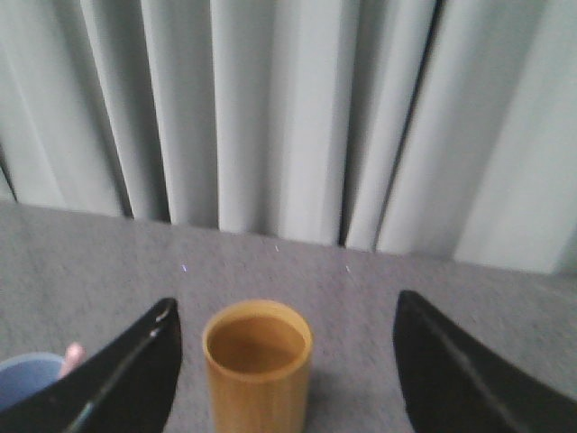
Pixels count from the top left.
Moving the blue cup at (27, 373) only sideways to close the gap with the wooden cup at (257, 342), does it go right or left?
1: right
2: left
Answer:
1
If the wooden cup at (257, 342) slid steadily leftward across the picture while the blue cup at (27, 373) stayed put, would their side-to-side gap shrink at first?
1: yes
2: no
Answer:
1
